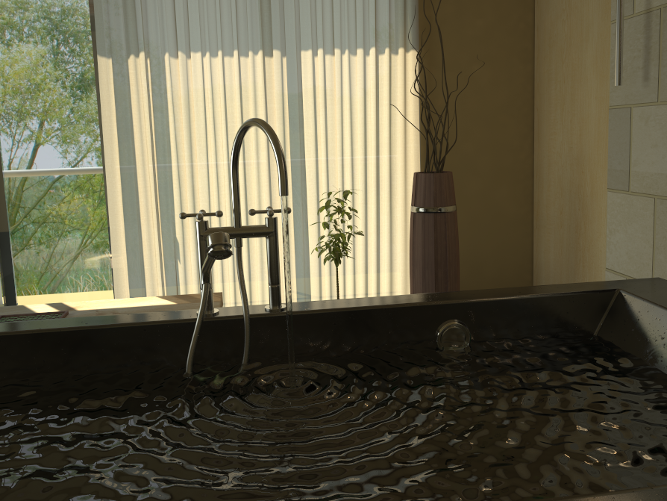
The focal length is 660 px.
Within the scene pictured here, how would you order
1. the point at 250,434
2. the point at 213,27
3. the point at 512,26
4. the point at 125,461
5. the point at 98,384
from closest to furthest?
the point at 125,461 → the point at 250,434 → the point at 98,384 → the point at 213,27 → the point at 512,26

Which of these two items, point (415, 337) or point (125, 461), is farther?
point (415, 337)

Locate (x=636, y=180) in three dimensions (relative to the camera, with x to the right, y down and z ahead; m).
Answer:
(1.07, -0.25, 2.32)

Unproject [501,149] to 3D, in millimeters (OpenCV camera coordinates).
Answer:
(993, -594, 3874)

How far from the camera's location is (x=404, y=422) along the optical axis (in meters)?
1.23

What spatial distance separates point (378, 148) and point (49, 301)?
2089 mm

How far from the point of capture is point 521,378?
4.69 feet

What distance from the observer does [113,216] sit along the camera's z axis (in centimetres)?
362

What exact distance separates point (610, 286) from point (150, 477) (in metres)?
1.23

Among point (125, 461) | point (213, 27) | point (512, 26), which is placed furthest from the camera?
point (512, 26)

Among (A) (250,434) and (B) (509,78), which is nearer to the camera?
(A) (250,434)

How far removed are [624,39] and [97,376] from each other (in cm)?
205

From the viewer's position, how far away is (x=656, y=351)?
4.82 ft

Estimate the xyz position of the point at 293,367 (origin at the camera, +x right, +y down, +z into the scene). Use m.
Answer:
(-0.09, 0.25, 1.42)

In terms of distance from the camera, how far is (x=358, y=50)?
143 inches

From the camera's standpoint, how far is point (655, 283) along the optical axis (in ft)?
5.69

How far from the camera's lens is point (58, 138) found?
3714 mm

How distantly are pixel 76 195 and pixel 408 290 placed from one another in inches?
78.2

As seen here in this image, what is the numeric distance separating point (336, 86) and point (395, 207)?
76cm

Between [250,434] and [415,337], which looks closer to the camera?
[250,434]

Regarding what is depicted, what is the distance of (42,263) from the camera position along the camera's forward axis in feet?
12.5

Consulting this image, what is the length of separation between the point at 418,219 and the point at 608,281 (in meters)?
1.40

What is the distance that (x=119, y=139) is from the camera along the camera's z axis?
3.56 meters
